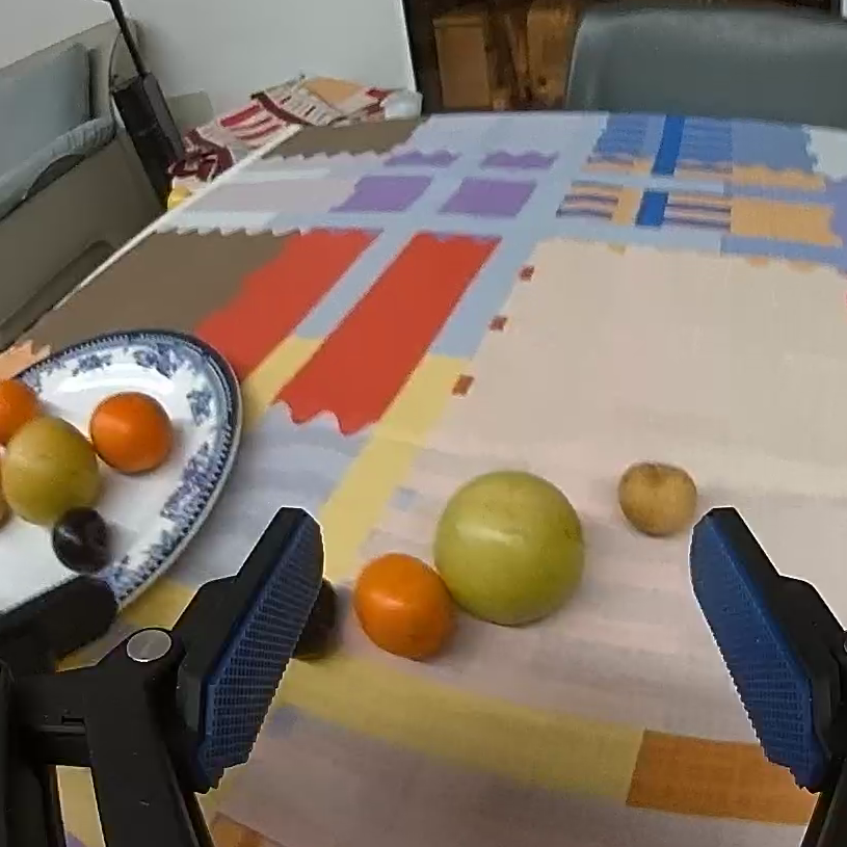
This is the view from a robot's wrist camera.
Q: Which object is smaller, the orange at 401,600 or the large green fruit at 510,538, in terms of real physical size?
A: orange
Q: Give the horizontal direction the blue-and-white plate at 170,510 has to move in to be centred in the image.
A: right
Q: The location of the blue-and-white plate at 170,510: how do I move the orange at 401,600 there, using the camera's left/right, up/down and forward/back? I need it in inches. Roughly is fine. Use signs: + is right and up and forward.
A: -4, 0, 2
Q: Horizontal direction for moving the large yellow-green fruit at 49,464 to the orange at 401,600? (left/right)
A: right
